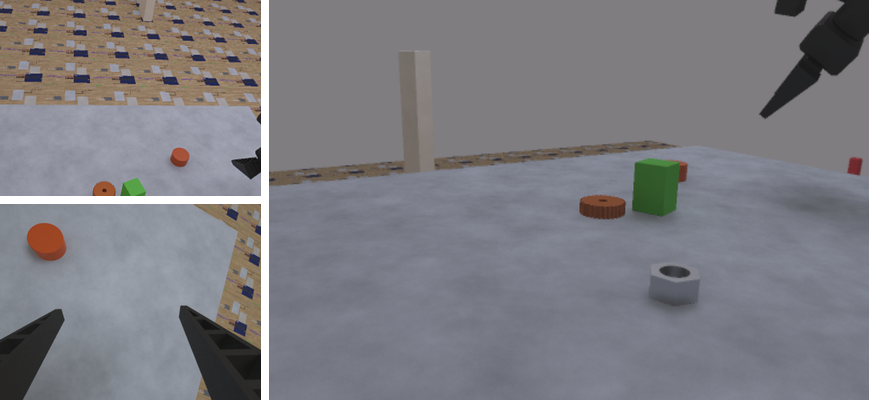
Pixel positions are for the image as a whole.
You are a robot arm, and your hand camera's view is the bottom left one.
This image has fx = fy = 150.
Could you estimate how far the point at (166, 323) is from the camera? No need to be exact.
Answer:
24 centimeters.
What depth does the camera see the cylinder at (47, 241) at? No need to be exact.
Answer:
19 centimeters.
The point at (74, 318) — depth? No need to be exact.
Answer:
21 centimeters.
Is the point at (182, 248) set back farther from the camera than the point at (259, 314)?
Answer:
No.
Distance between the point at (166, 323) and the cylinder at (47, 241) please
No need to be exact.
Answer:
20 centimeters.
